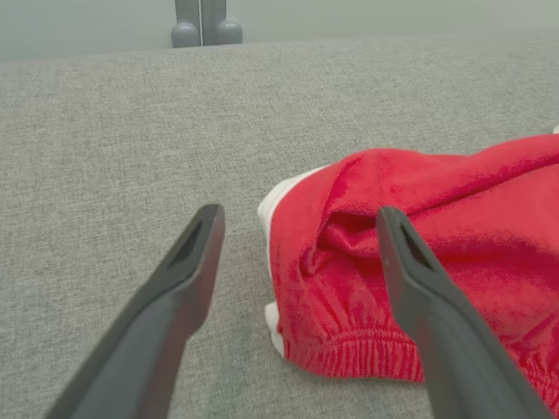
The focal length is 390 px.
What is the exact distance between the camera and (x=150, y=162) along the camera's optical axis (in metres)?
0.21

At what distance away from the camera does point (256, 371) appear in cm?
14.9

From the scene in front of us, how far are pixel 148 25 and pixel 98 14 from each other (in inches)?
2.60

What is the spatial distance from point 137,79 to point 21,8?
1.196ft

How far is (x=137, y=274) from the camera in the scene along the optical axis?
0.17 m

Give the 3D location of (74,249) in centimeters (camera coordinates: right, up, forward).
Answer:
(-9.0, -1.7, 17.2)

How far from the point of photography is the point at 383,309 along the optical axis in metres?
0.14

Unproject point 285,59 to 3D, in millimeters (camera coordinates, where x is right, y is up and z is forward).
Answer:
(5, 120, 305)

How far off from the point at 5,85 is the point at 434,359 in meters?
0.29

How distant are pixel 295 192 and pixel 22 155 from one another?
6.34 inches

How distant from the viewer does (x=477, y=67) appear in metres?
0.33

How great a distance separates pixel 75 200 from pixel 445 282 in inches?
6.77

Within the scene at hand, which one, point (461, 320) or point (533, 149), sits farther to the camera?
point (533, 149)

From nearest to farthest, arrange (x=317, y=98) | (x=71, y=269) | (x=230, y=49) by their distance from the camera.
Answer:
(x=71, y=269) < (x=317, y=98) < (x=230, y=49)

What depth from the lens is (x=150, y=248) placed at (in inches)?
6.92

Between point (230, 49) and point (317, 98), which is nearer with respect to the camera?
point (317, 98)

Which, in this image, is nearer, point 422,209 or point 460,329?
point 460,329

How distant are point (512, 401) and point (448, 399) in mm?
10

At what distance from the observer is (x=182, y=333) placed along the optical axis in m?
0.08

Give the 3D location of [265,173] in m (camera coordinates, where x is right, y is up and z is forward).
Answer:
(-0.007, 0.020, 0.211)

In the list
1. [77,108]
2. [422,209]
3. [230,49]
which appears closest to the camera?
[422,209]

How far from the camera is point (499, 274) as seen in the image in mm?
129

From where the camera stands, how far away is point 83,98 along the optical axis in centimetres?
24.2
